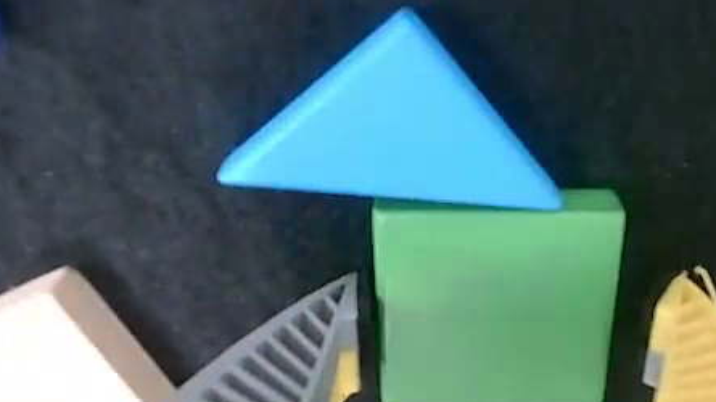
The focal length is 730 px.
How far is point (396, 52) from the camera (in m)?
0.09
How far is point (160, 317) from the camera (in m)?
0.12
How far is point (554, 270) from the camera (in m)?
0.10
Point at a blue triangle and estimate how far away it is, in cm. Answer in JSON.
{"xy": [396, 124], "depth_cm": 9.3}
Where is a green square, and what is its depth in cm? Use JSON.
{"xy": [496, 298], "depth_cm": 10.5}
